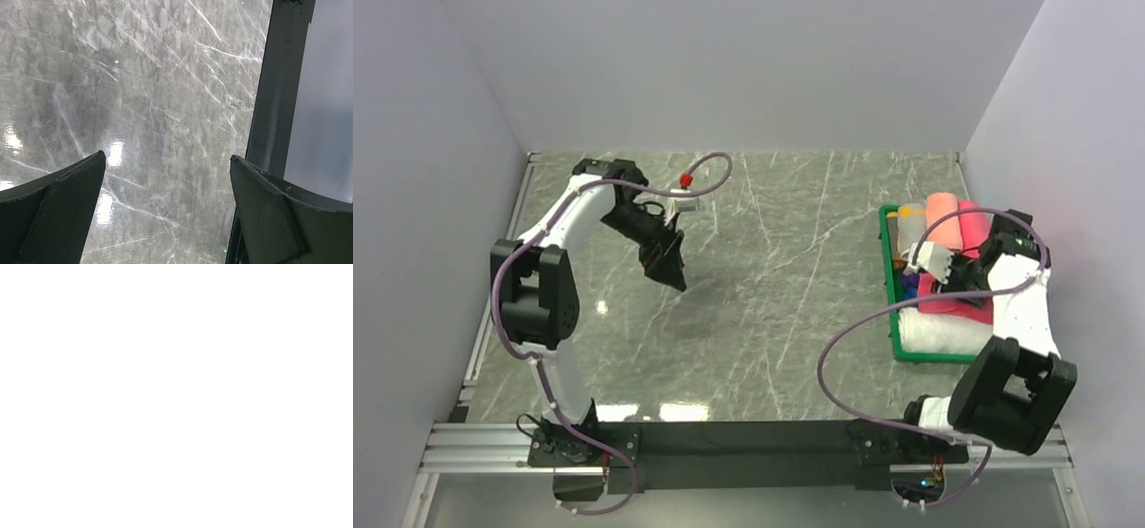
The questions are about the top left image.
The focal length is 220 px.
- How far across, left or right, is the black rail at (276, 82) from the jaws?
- Right by 0.195 m.
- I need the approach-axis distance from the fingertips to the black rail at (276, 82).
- Approx. 0.260 m.
